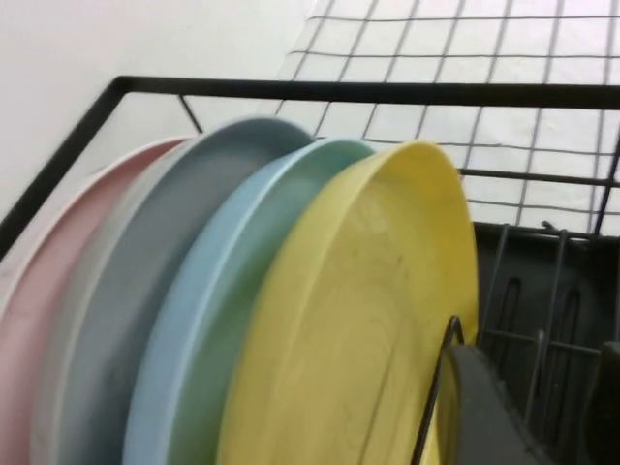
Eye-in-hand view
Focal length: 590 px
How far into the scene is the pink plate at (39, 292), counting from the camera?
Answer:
I'd estimate 15.7 cm.
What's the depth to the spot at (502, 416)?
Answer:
Close to 8.6 cm.
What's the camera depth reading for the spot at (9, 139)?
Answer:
The camera is 28.0 cm from the spot at (9, 139).
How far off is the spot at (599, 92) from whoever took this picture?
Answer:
The depth is 23.6 cm.
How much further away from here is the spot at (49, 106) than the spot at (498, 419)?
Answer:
by 21.4 cm
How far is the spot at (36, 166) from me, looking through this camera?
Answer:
Close to 29.3 cm.
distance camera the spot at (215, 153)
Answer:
Estimated at 16.8 cm.
